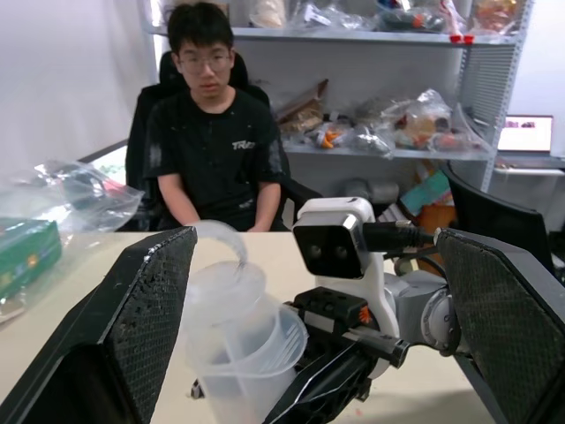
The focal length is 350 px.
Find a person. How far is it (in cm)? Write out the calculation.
Pixel: (212, 151)
Edges: (150, 115), (273, 118)
Size in the image = √((273 − 150)² + (118 − 115)²) = 123 px
Physical size ≈ 38.4 cm
Depth = focal length × physical size ÷ size in the image = 350 × 38.4 ÷ 123 = 109.3 cm
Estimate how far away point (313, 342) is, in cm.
20.0
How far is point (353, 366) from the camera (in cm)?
17.8
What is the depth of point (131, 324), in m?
0.064
